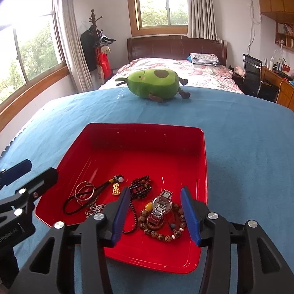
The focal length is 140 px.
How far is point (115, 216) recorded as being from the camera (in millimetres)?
78

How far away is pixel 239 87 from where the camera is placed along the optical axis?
173.0 centimetres

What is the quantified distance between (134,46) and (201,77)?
4.854 ft

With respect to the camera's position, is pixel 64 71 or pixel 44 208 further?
pixel 64 71

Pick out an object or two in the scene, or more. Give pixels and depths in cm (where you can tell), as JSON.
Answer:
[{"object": "green avocado plush", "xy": [153, 85], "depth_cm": 42.1}, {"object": "gold charm", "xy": [116, 189], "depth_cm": 24.5}, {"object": "brown bead bracelet", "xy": [161, 235]}, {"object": "red tray", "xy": [132, 144], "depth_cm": 31.2}, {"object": "silver chain", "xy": [94, 209]}, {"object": "metal watch", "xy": [160, 208], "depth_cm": 19.0}]

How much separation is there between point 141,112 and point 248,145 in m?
0.32

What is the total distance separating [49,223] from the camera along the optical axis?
0.568ft

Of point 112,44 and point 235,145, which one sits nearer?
point 235,145

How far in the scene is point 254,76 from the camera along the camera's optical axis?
140.0 cm

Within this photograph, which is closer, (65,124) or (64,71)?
(65,124)

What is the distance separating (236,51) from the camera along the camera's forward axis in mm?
1711

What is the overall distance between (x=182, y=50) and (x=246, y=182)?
2.55 m

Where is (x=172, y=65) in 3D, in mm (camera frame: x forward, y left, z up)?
(1852, -371, 1257)

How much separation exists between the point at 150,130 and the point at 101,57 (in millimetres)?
2221

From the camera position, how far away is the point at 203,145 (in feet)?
0.72

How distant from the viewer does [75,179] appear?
0.26 metres

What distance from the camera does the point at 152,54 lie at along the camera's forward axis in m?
2.16

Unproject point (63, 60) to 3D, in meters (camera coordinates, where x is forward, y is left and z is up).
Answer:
(1.454, 1.215, 1.257)
